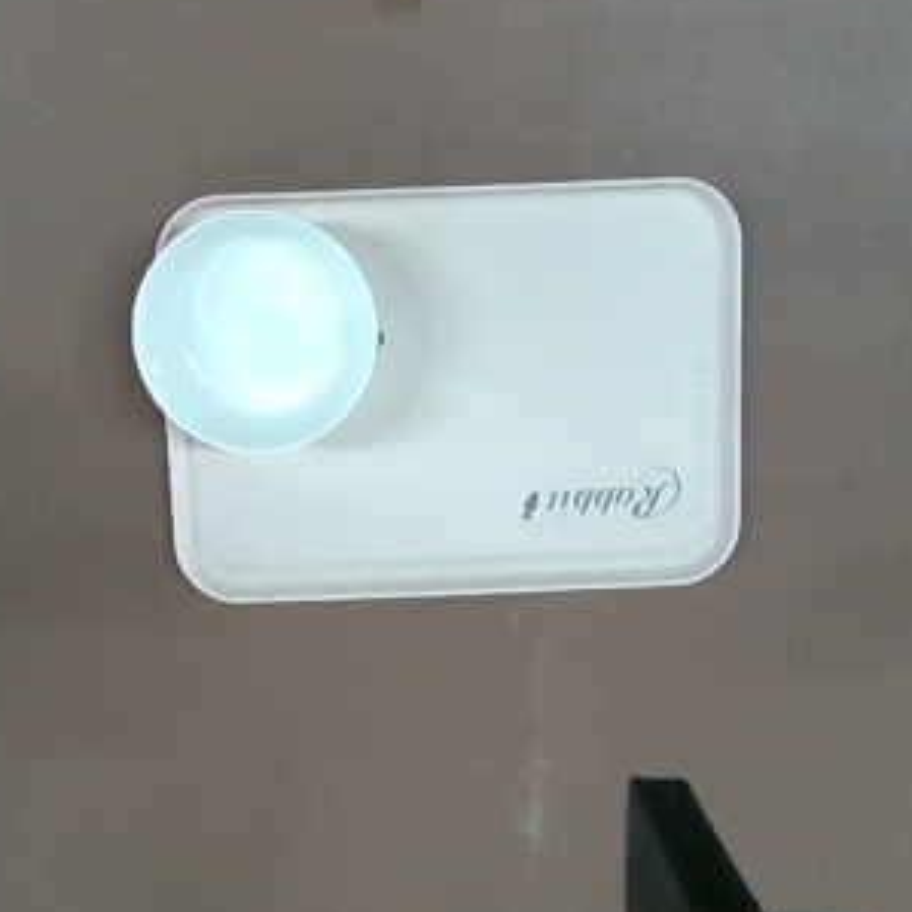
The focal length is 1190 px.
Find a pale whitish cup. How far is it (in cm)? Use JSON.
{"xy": [257, 330], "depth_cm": 61.2}
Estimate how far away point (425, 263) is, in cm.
62.3
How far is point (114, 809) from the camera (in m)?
0.666
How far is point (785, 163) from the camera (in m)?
0.618
